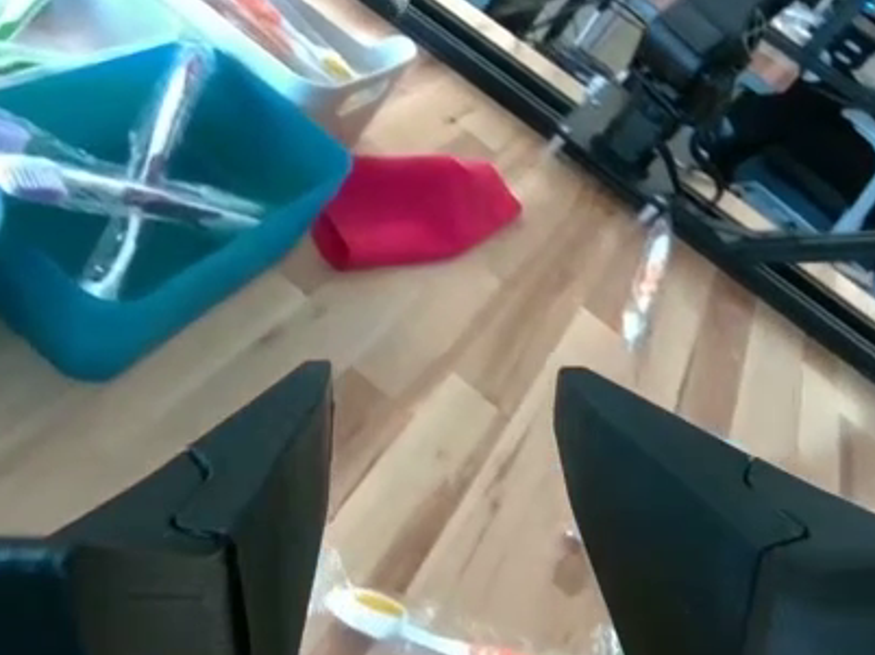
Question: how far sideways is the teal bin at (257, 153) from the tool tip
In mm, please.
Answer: left: 82

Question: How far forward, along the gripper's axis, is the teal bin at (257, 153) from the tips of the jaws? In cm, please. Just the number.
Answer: 32.4

